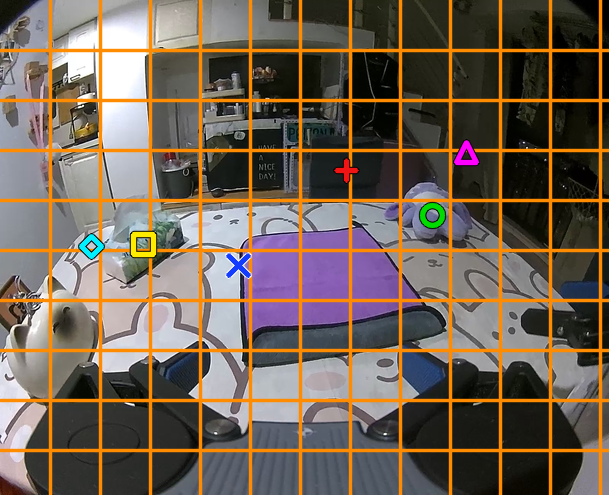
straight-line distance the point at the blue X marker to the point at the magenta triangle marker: 3.119 m
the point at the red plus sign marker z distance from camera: 1.329 m
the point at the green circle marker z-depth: 0.612 m
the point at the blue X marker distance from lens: 0.534 m
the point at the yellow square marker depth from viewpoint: 0.480 m
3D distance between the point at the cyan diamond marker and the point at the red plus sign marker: 1.157 m
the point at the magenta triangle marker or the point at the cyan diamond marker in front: the point at the cyan diamond marker
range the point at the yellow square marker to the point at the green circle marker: 0.629 m
